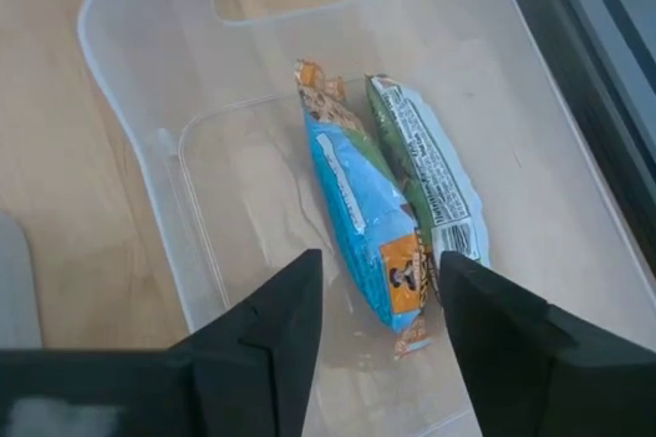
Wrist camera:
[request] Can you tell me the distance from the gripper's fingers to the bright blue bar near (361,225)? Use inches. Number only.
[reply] 2.4
